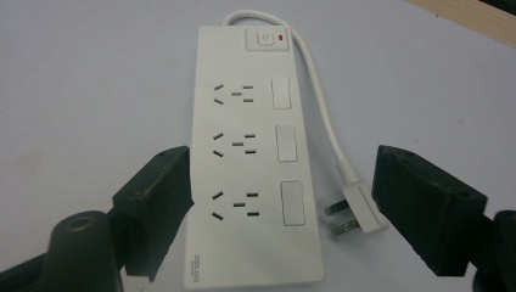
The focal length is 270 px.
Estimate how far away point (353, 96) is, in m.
0.243
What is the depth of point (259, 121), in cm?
20.1
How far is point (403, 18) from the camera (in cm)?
28.8
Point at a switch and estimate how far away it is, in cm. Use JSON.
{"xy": [291, 186], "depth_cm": 18.1}
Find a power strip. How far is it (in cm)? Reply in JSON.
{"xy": [253, 246], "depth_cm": 16.5}
